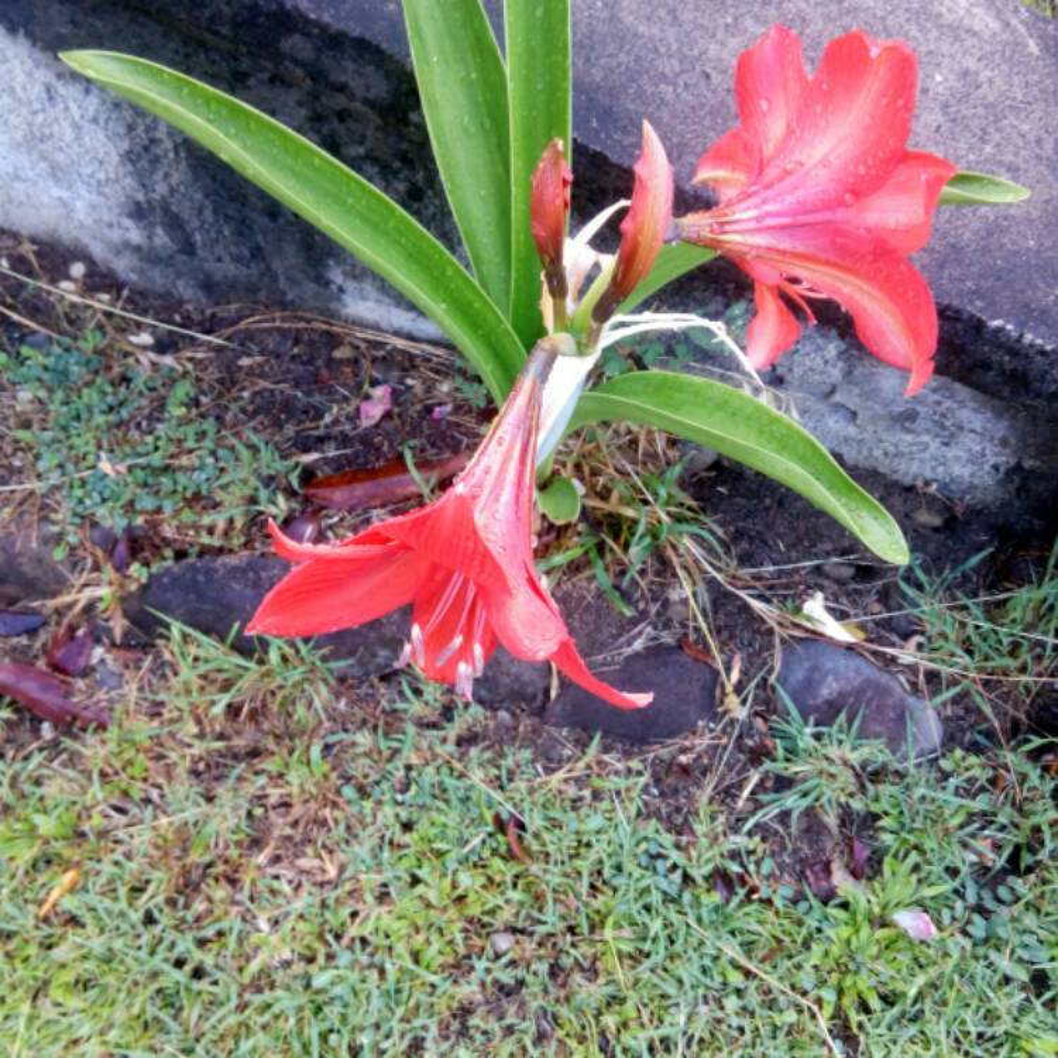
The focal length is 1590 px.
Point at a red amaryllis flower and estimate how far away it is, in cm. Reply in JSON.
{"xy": [447, 566], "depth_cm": 61.1}
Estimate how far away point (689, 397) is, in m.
0.75
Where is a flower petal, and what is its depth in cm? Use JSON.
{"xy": [864, 289], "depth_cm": 65.8}
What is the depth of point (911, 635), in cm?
97.6
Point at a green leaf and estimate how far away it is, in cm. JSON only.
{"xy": [325, 203], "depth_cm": 72.1}
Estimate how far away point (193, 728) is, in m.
0.94
